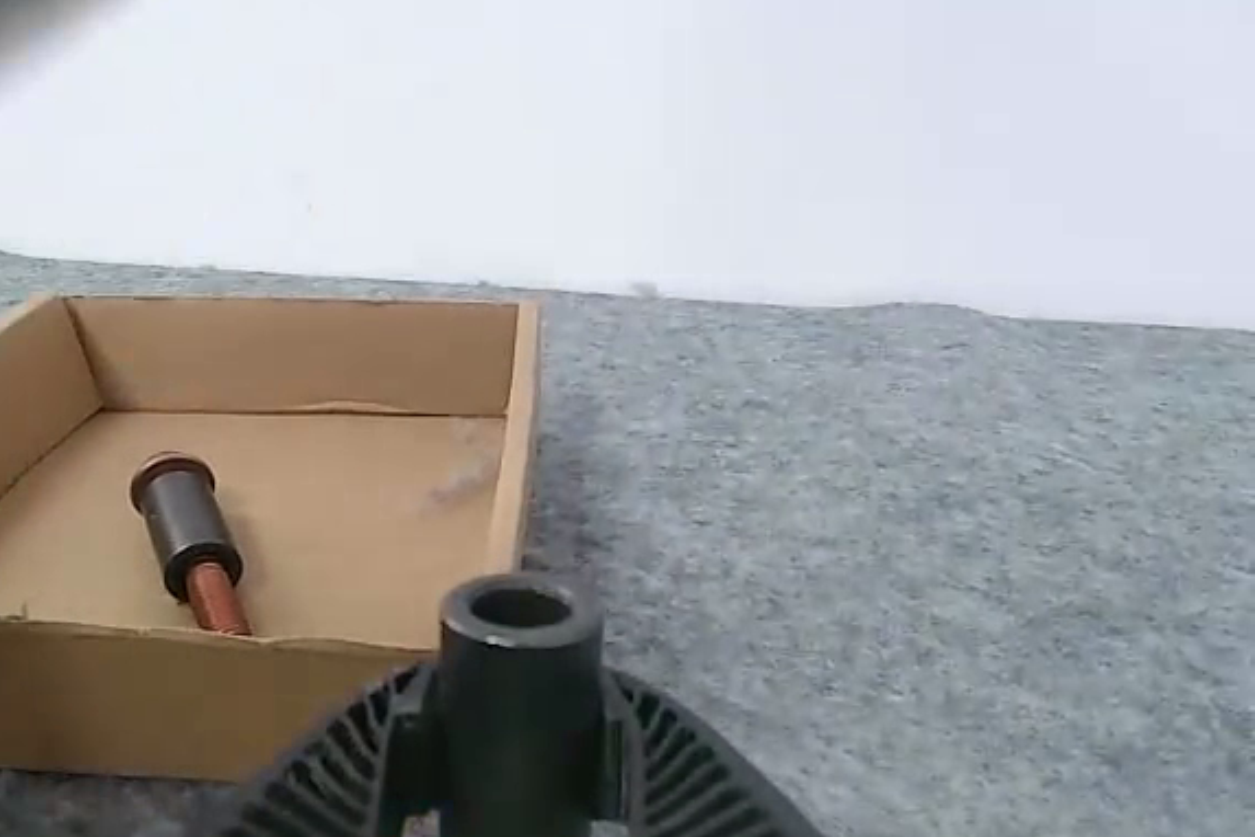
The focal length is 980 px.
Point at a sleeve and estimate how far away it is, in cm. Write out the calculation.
Position in the image: (517, 726)
Edges: (434, 741), (605, 741)
Span in the image = 605 − 434 = 171 px
True span ≈ 2.0 cm
Distance = focal length × true span ÷ span in the image = 980 × 2.0 ÷ 171 = 11.5 cm
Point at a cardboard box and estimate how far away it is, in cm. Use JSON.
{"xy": [290, 356], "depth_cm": 30.6}
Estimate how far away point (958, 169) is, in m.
0.387
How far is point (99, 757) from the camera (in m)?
0.189
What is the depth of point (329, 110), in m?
0.404
